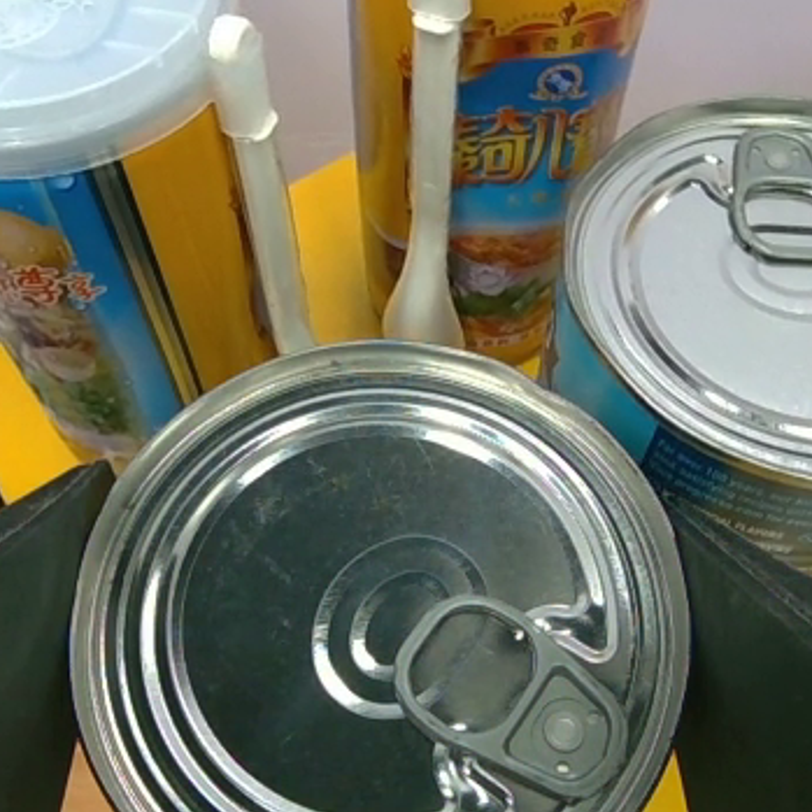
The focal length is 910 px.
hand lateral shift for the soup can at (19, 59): left by 0.057 m
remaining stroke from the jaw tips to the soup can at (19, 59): 0.045 m
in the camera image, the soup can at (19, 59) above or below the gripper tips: above
